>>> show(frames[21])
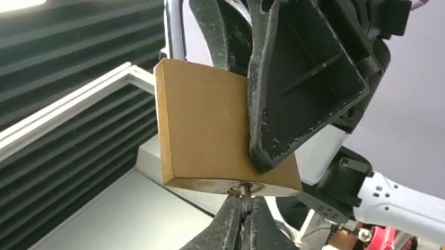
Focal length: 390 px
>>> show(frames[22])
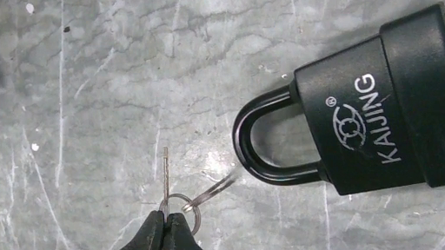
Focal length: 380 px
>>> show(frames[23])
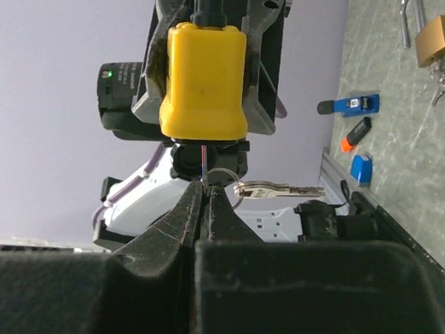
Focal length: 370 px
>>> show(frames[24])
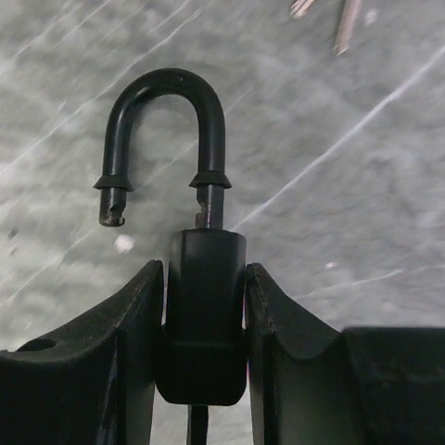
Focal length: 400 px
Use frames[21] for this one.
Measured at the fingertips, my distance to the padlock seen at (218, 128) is 3cm.
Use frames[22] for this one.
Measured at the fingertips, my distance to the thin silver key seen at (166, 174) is 7cm.
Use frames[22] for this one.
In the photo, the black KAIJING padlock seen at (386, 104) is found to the right of the gripper.
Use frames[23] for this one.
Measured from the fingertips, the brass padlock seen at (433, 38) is 45cm away.
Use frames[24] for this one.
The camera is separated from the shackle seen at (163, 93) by 14cm.
